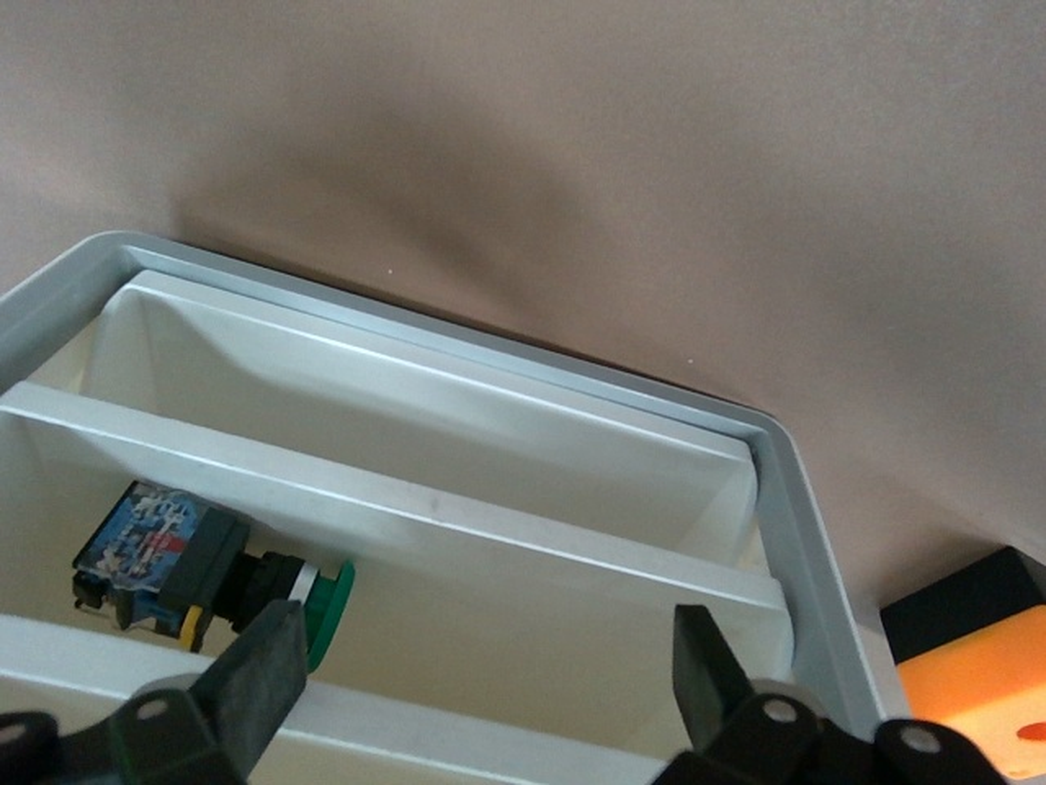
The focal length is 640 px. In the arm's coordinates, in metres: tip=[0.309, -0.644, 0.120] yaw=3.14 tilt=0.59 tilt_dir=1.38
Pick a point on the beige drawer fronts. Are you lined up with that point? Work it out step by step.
Beige drawer fronts: pixel (440, 499)
Where the gripper would land: (488, 639)
Offset right in the picture ≈ -0.022 m
Offset up in the picture ≈ 0.005 m
Picture right, in the arm's axes = (cos(yaw), sin(yaw)) = (cos(3.14), sin(3.14)) = (-1.000, 0.002)
Picture up, in the arm's axes = (-sin(yaw), cos(yaw)) = (-0.002, -1.000)
Move = offset right * picture right + offset up * picture up = -0.022 * (-1.000, 0.002) + 0.005 * (-0.002, -1.000) = (0.022, -0.005) m
New position = tip + move = (0.309, -0.644) + (0.022, -0.005) = (0.331, -0.649) m
Distance to move = sqrt(0.022^2 + (-0.005)^2) = 0.023 m
Lined up (within 0.02 m)? 0.023 >= 0.02, so no
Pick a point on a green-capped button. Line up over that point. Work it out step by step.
Green-capped button: pixel (213, 571)
Where the gripper would land: (488, 639)
Offset right in the picture ≈ -0.090 m
Offset up in the picture ≈ -0.010 m (measured parallel to the ground, though from here the point appears above the landing spot)
Picture right, in the arm's axes = (cos(yaw), sin(yaw)) = (cos(3.14), sin(3.14)) = (-1.000, 0.002)
Picture up, in the arm's axes = (-sin(yaw), cos(yaw)) = (-0.002, -1.000)
Move = offset right * picture right + offset up * picture up = -0.090 * (-1.000, 0.002) + (-0.010) * (-0.002, -1.000) = (0.090, 0.010) m
New position = tip + move = (0.309, -0.644) + (0.090, 0.010) = (0.399, -0.634) m
Distance to move = sqrt(0.090^2 + 0.010^2) = 0.091 m
Already lined up (within 0.02 m)? 0.091 >= 0.02, so no
